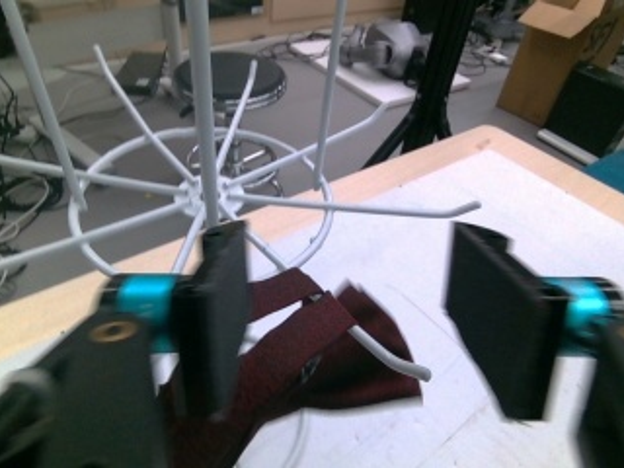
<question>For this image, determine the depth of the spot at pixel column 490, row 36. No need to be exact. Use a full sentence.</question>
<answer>The camera depth at the spot at pixel column 490, row 36 is 3.1 m.</answer>
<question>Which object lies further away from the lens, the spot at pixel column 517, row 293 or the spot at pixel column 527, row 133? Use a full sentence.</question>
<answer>Given the spot at pixel column 517, row 293 and the spot at pixel column 527, row 133, the farther one from the lens is the spot at pixel column 527, row 133.</answer>
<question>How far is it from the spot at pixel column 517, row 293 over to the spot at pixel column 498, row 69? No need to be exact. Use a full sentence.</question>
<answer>The spot at pixel column 498, row 69 lies at a distance from the spot at pixel column 517, row 293 of about 3.1 m.</answer>
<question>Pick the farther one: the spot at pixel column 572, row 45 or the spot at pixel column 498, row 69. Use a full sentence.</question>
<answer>Of the spot at pixel column 572, row 45 and the spot at pixel column 498, row 69, the camera is farther from the spot at pixel column 498, row 69.</answer>
